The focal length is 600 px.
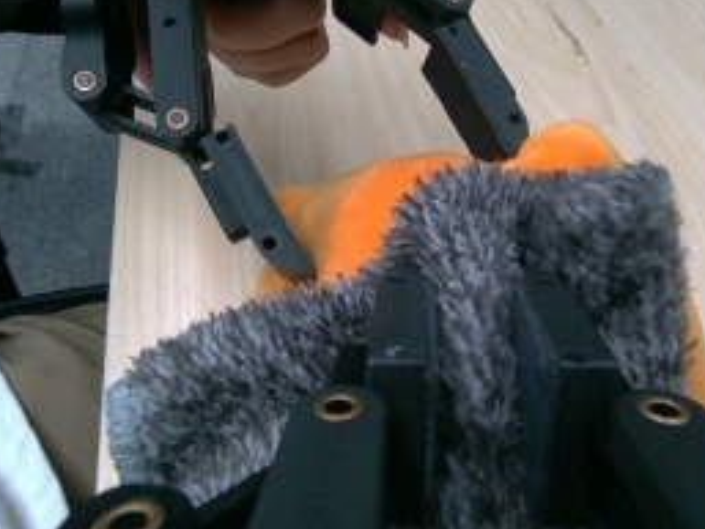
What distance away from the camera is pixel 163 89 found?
0.142 metres

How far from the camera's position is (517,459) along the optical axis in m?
0.076

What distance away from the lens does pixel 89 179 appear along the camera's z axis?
126.1cm

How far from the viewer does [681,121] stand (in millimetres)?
304

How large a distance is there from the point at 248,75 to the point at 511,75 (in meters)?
0.180

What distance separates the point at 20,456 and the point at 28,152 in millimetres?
1210

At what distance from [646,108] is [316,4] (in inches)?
8.32

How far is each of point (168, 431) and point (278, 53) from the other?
0.145m

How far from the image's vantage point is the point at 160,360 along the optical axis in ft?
0.317

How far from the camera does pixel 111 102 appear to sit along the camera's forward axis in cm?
14.4

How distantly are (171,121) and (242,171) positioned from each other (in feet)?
0.067

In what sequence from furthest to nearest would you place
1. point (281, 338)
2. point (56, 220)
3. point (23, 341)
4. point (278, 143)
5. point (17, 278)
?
1. point (56, 220)
2. point (17, 278)
3. point (23, 341)
4. point (278, 143)
5. point (281, 338)

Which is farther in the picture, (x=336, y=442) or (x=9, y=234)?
(x=9, y=234)

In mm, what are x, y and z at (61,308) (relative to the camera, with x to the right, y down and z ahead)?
(-216, 33, 464)

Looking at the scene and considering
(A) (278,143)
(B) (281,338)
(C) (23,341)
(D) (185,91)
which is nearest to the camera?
(B) (281,338)

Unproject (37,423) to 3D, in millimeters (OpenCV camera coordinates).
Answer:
(-152, 77, 301)

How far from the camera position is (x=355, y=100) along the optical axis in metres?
0.326

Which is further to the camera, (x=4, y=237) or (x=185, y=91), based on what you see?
(x=4, y=237)

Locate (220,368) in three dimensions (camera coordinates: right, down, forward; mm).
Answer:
(-20, 16, 93)

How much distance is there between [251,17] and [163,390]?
0.132 metres

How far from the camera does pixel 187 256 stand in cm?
26.6

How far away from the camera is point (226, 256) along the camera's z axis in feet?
0.869

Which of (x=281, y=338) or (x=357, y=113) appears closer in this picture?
(x=281, y=338)
